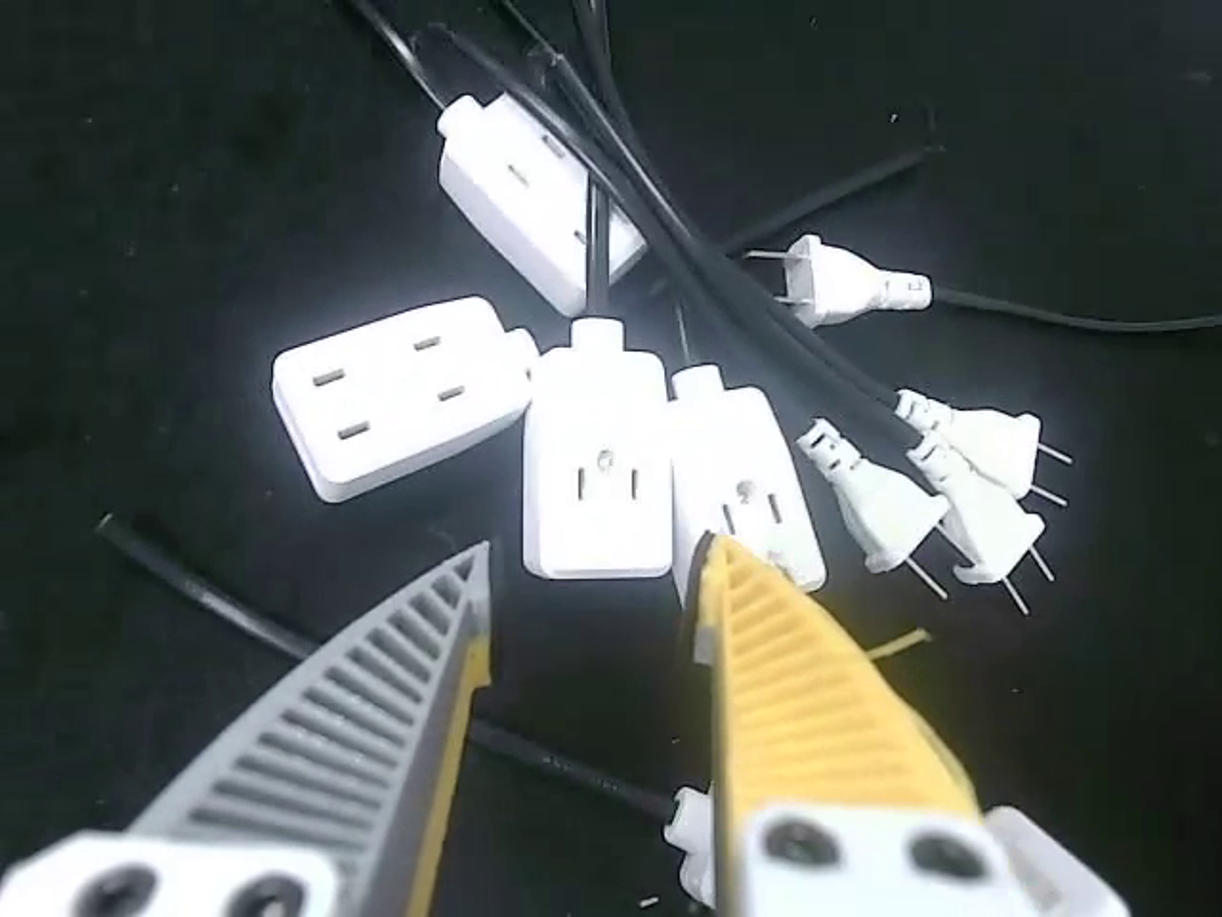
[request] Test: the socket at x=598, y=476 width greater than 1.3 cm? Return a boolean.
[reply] true
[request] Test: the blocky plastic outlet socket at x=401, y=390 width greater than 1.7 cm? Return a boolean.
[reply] true
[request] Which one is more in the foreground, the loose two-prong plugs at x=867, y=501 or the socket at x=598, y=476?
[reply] socket
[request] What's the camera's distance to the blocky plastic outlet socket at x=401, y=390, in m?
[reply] 0.176
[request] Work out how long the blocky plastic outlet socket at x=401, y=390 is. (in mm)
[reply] 55
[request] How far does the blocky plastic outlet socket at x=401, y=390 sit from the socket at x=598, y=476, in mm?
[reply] 44
